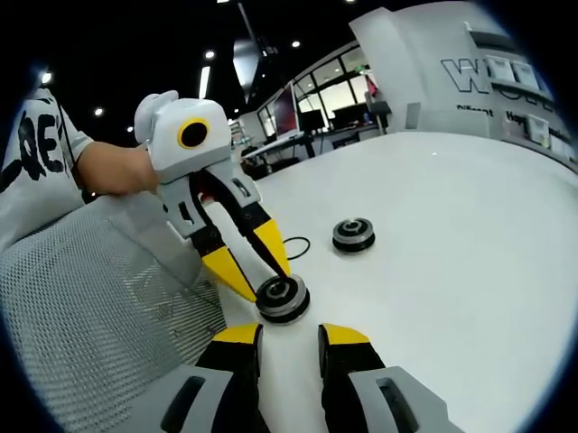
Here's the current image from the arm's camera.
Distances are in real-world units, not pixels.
Query: Any idea how far point 261,255 is from point 291,269?
Result: Approximately 4.4 centimetres
Query: What is the depth value of point 261,278?
Result: Approximately 18.9 centimetres
Query: depth from camera for point 427,163
Result: Approximately 32.1 centimetres
